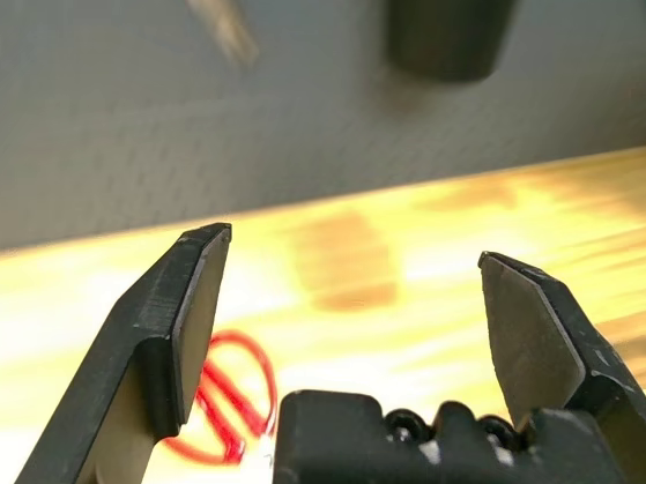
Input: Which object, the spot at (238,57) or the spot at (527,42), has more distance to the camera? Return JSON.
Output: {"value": "spot at (527,42)"}
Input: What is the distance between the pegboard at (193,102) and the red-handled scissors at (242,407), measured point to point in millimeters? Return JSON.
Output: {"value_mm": 226}
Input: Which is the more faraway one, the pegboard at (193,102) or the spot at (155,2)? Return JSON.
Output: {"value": "pegboard at (193,102)"}
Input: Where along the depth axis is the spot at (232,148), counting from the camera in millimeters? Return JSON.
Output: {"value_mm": 363}
